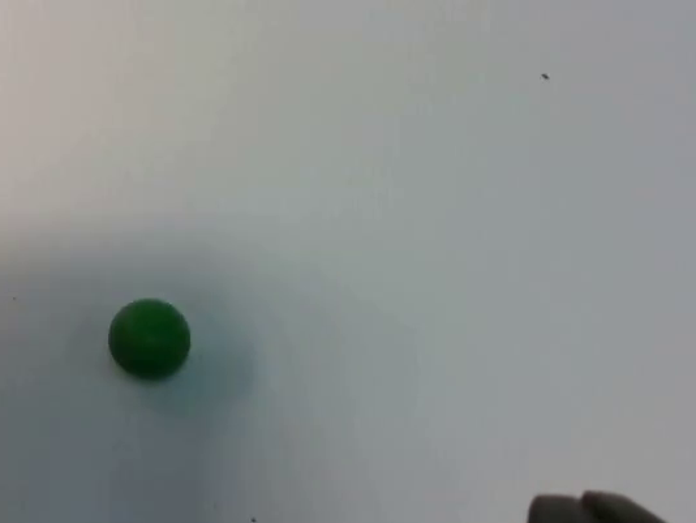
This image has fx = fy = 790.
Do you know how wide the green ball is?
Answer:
The real-world width of the green ball is close to 43 mm.
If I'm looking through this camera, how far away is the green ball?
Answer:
The green ball sits 405 mm from the camera.
